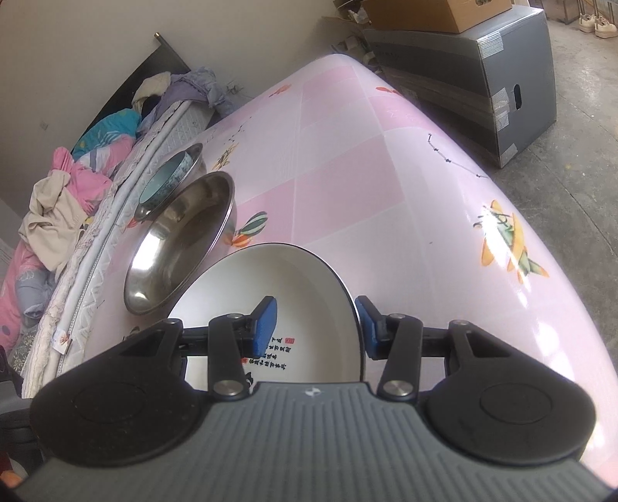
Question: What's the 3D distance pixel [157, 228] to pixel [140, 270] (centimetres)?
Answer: 6.7

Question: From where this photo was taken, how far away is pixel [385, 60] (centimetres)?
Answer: 88.6

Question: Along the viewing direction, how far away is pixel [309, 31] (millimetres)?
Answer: 1532

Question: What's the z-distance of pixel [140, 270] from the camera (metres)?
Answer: 0.340

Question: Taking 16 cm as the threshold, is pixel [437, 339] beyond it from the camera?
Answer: No.

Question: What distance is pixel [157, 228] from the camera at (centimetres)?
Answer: 37.1

